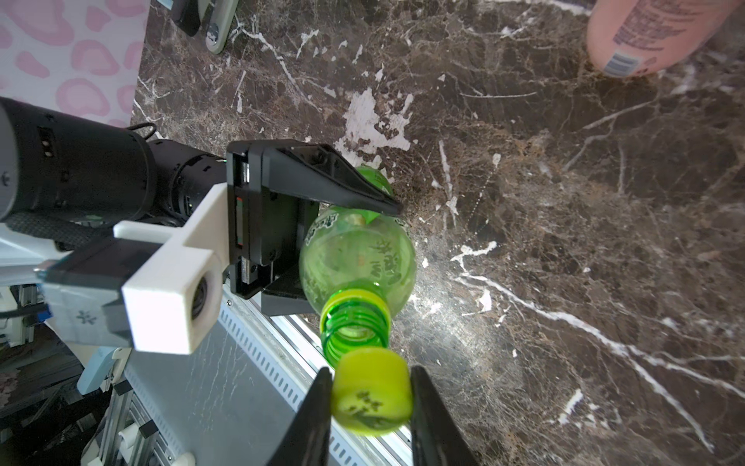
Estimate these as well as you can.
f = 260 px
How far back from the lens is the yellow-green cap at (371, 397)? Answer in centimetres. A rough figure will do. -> Close to 8 cm.
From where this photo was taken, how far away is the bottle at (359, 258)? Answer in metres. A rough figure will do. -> Estimated at 0.13 m.
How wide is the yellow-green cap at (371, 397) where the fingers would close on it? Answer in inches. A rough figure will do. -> Around 1 in, I'd say.
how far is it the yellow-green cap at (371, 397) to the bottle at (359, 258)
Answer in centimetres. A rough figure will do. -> Estimated: 6 cm.
